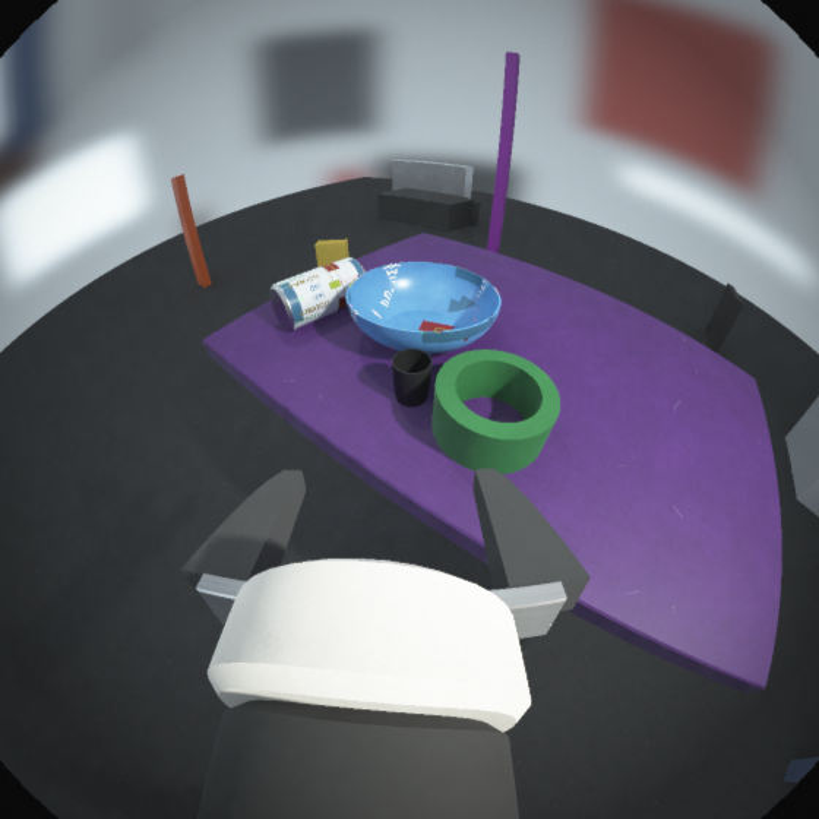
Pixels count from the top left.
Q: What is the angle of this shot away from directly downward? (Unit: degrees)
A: 43 deg.
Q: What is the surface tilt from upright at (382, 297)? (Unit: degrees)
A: 42 deg.
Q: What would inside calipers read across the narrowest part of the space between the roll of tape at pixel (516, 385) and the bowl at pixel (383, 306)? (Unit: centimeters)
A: 1.9 cm.
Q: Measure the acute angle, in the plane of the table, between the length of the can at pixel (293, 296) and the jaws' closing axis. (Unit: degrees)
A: 41 deg.
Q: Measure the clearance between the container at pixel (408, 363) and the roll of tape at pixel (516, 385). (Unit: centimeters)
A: 1.0 cm.
